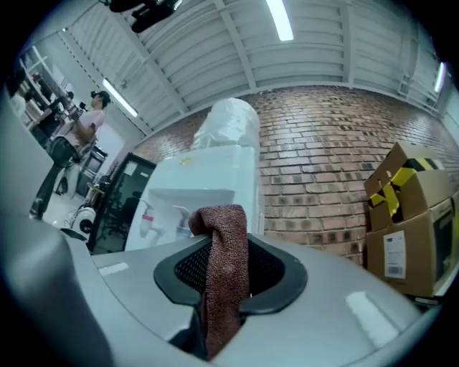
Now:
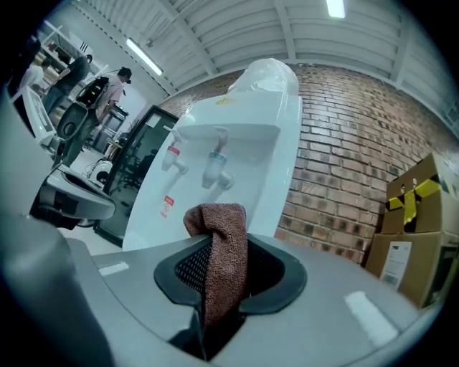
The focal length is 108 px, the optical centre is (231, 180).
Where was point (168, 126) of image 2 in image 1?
[145, 173]
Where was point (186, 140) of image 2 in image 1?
[159, 199]
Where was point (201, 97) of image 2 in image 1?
[175, 138]
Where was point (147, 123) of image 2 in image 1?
[124, 171]
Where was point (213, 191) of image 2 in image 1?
hidden
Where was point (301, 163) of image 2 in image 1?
[276, 189]
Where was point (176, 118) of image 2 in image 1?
[153, 165]
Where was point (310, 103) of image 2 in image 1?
[274, 129]
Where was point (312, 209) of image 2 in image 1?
[297, 231]
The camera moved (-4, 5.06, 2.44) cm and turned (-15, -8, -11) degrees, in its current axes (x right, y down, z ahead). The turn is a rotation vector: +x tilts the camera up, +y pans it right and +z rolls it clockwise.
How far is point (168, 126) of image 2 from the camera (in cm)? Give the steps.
In image 1: (145, 173)
Lens distortion: too large to triangulate
Depth by eye ≈ 69.2 cm
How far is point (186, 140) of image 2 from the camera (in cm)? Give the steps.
In image 1: (159, 199)
Lens distortion: too large to triangulate
Depth by eye ≈ 25.7 cm
